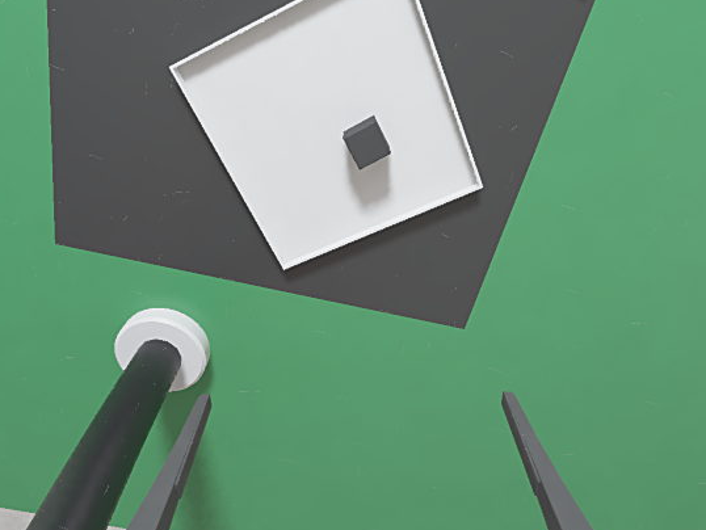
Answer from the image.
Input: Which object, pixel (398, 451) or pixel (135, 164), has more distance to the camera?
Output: Pixel (398, 451)
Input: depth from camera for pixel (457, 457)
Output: Approximately 59.1 centimetres
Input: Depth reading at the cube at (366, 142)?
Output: Approximately 40.7 centimetres
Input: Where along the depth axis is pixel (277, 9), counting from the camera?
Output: Approximately 39.6 centimetres
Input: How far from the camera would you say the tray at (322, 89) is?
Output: Approximately 41.7 centimetres
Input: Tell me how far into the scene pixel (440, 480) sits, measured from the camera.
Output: Approximately 60.8 centimetres
